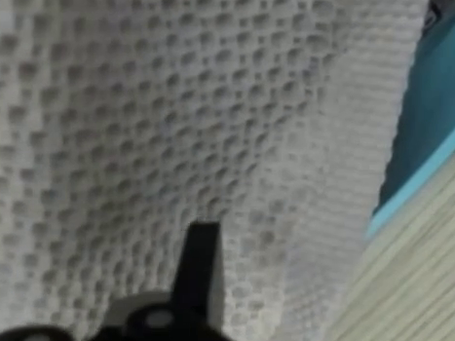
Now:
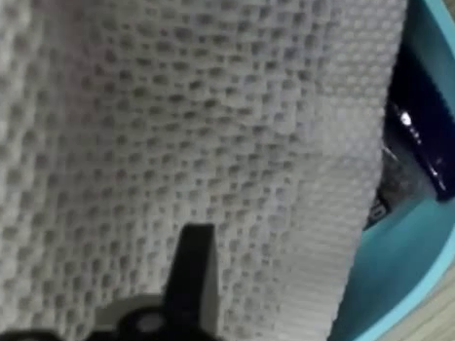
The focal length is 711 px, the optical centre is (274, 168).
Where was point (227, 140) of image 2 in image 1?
out of view
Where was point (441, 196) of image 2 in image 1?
out of view
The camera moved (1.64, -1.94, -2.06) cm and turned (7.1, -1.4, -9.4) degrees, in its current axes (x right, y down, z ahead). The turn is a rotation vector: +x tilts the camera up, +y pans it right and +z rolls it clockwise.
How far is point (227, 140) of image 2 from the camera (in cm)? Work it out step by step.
In image 1: out of view, so can't triangulate
Depth ~ 16.9 cm
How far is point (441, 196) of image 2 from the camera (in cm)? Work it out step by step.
In image 1: out of view, so can't triangulate
Depth ~ 19.3 cm
